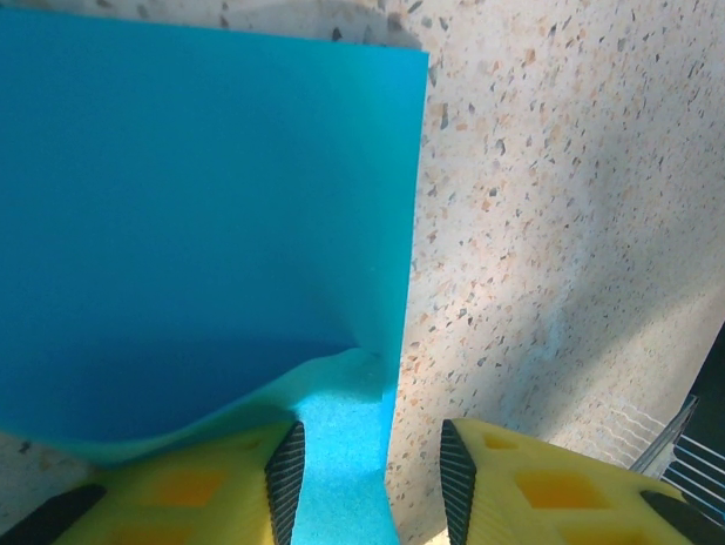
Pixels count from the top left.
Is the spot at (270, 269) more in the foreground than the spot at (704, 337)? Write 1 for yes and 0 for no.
1

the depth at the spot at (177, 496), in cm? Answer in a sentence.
In this image, the depth of the spot at (177, 496) is roughly 6.2 cm.

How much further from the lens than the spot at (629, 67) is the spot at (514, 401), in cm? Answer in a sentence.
The spot at (514, 401) is more remote from the camera than the spot at (629, 67) by 3.9 cm.

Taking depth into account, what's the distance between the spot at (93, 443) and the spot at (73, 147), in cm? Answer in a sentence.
A straight line from the spot at (93, 443) to the spot at (73, 147) would be 4.1 cm long.

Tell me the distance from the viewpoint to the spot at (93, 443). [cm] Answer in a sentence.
The z-distance from the camera to the spot at (93, 443) is 6.4 cm.

